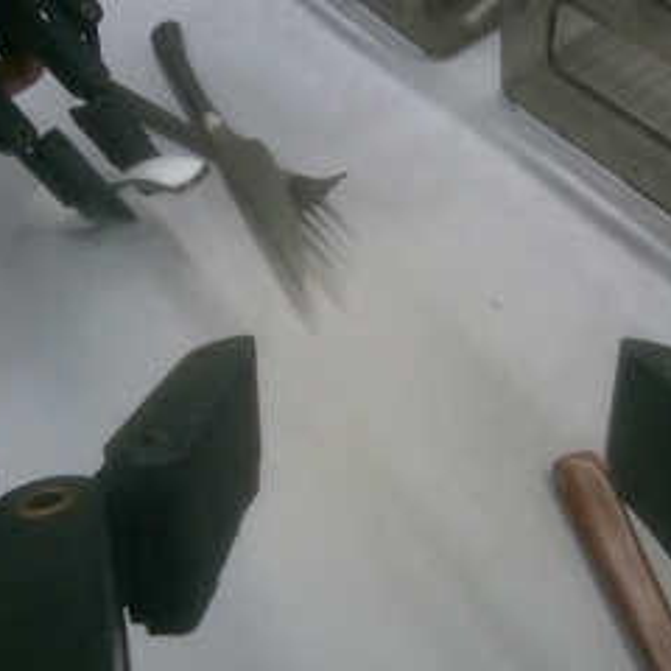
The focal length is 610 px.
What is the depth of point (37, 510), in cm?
6.3
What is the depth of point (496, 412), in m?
0.207
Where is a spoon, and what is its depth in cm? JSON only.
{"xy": [160, 174], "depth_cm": 24.8}
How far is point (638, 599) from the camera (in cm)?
16.7
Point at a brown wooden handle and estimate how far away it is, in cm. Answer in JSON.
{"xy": [622, 557], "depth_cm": 17.3}
